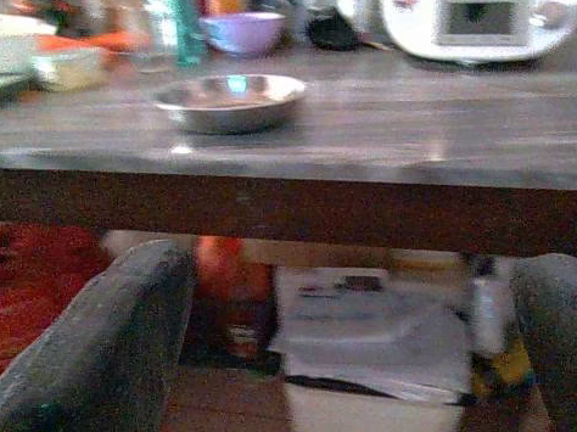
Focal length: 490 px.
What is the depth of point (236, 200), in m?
0.428
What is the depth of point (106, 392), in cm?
6.3
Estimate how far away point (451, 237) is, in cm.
41.3
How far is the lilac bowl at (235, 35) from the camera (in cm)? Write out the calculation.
Physical size ≈ 12.8 cm
Edges: (206, 35), (280, 35)
Size in pixels = 280 − 206 = 74 px
Distance from the camera = focal length × physical size / size in pixels = 490 × 12.8 / 74 = 84.8 cm
